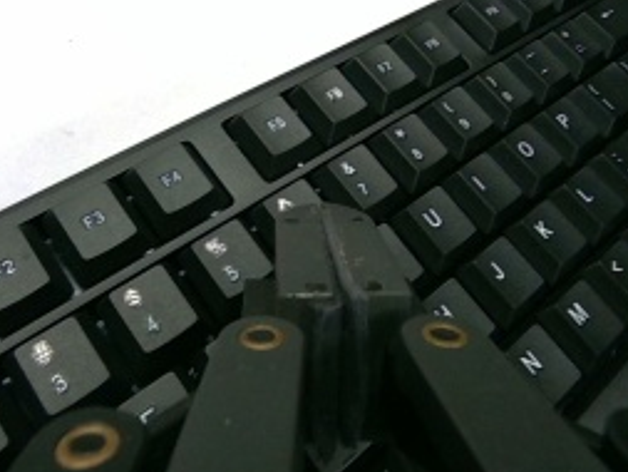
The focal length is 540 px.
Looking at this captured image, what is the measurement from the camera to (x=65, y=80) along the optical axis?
0.479ft

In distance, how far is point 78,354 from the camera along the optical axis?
0.317 ft

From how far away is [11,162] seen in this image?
13.2cm

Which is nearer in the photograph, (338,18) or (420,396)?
(420,396)

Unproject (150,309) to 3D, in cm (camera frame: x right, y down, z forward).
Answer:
(-3.2, 1.4, 10.3)

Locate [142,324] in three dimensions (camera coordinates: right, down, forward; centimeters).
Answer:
(-3.3, 1.7, 10.1)

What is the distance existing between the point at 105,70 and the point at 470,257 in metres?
0.113

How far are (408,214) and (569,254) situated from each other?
0.041 m

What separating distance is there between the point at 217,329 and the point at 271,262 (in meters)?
0.017

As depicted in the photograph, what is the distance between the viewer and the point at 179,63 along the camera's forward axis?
15.8 cm

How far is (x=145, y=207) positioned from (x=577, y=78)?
0.439ft

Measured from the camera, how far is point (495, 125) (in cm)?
14.8

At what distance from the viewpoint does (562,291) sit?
0.439 feet

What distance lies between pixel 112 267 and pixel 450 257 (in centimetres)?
7.5

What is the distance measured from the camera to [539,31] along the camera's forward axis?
0.175 meters

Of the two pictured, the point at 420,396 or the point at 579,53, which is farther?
the point at 579,53

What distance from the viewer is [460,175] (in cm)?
13.6

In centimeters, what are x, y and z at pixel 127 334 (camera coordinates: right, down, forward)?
(-3.5, 1.9, 10.1)

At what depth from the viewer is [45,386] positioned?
0.093 m

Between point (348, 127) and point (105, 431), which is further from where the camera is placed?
point (348, 127)

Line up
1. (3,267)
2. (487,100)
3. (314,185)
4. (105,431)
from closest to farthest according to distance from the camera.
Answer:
(105,431) < (3,267) < (314,185) < (487,100)

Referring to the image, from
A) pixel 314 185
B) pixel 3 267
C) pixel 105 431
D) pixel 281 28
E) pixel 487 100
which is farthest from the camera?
pixel 281 28

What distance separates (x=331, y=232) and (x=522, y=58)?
4.06 inches
